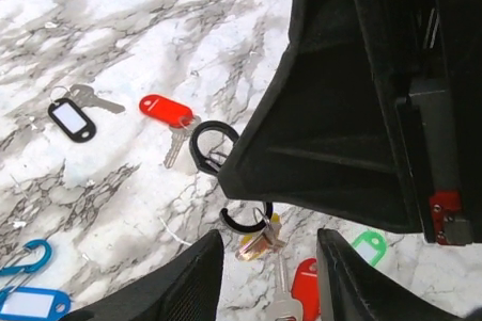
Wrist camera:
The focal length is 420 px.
Exceeds 0.3 inches in width: the black tag seen at 66,114?
Answer: yep
What's the distance from my viewpoint to the green tag seen at 370,244? (in inches) Roughly is fine. Write numbers in words.
Answer: twelve inches
which of the blue tag seen at 26,304 and the black tag seen at 66,114 does the camera see from farther away
Answer: the black tag
At what distance from the camera does the blue clip seen at 14,271 appear? (in inches) Roughly is fine. Write numbers in words.
Answer: eleven inches
How far does the blue tag seen at 26,304 sit from the black tag seen at 66,114? (in inches) Roughly is fine. Write numbers in words.
Answer: six inches
